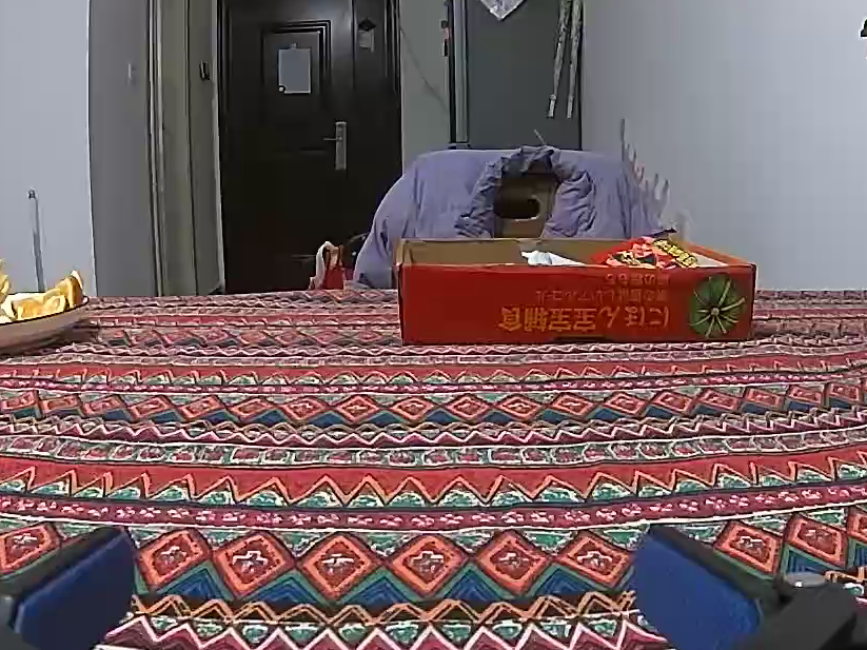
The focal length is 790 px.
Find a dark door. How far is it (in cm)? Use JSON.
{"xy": [310, 124], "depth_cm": 495.7}
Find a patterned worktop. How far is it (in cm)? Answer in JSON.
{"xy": [447, 461], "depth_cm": 42.4}
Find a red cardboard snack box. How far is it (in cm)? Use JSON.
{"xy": [575, 304], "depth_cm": 67.3}
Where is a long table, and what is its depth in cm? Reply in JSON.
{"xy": [498, 470], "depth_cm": 41.0}
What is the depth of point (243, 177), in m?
5.017
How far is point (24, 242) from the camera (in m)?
2.892
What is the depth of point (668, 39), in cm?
213.9
